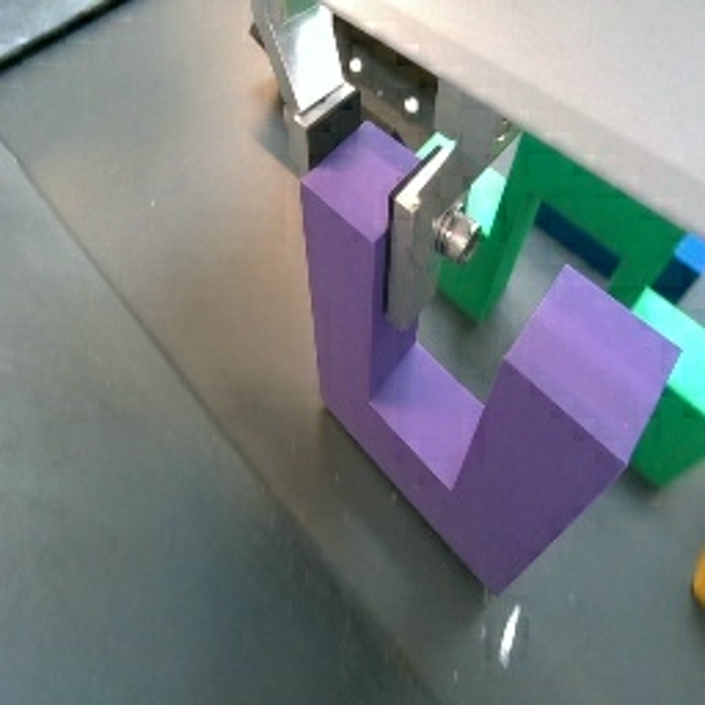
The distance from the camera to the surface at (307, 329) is 0.230 metres.
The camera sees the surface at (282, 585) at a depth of 0.154 metres.
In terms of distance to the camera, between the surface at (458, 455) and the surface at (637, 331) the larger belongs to the surface at (458, 455).
